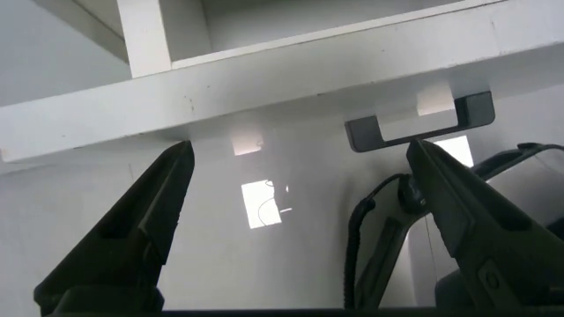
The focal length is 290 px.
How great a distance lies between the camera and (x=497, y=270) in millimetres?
76

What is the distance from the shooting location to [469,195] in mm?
91

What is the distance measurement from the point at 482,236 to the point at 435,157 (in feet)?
0.12

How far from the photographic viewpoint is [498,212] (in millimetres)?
85

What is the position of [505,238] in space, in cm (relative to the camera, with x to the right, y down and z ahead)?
(6.0, 2.0, 7.5)

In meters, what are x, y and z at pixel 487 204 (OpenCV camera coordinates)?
(0.064, 0.012, 0.087)

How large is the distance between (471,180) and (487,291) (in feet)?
0.11

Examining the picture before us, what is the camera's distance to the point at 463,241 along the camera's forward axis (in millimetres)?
90

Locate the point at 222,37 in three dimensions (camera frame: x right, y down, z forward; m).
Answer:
(-0.056, -0.120, 0.269)

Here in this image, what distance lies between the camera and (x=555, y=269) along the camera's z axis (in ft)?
0.22

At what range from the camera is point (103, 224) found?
8.3 centimetres

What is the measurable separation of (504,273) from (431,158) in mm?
47

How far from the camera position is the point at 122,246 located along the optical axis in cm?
7.8

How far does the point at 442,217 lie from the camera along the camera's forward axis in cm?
10.2

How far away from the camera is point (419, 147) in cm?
11.8
